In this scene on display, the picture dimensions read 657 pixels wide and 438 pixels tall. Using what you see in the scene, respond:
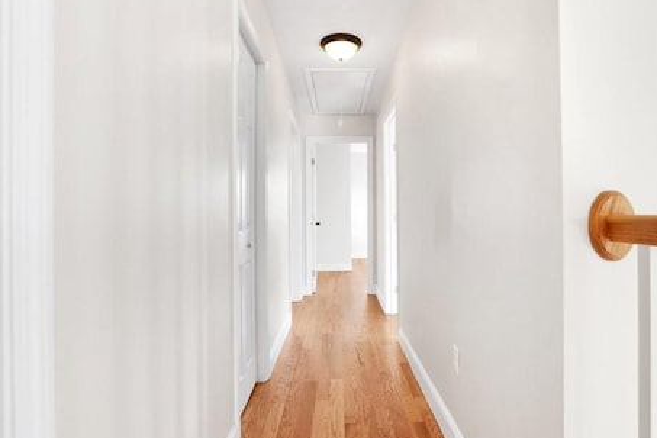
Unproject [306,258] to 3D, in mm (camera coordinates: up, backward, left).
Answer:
(-507, -5602, 270)

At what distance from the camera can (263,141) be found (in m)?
2.77

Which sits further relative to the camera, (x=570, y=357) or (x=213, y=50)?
(x=213, y=50)

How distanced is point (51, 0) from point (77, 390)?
67cm

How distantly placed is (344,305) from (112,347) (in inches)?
165

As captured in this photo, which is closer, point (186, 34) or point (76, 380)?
point (76, 380)

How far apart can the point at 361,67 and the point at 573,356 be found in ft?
11.5

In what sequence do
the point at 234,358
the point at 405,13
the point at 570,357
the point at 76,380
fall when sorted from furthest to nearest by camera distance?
the point at 405,13
the point at 234,358
the point at 570,357
the point at 76,380

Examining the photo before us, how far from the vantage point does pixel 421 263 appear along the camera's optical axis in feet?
8.86

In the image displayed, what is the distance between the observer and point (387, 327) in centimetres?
407

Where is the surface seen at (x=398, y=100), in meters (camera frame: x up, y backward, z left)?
(1.02, -3.64, -0.61)

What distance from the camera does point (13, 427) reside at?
65cm

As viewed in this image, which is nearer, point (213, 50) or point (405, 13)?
point (213, 50)

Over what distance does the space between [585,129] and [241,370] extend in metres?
2.05

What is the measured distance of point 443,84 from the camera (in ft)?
6.87

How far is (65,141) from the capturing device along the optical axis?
759mm

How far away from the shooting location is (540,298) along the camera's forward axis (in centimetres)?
110

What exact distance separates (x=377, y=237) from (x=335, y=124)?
65.3 inches

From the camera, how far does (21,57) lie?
2.11ft

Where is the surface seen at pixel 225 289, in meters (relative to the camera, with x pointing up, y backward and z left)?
(-0.29, -1.85, 0.43)

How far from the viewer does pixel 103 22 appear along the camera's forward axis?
87 cm

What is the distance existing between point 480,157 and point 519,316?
1.97ft

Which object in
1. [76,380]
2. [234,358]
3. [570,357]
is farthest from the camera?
[234,358]
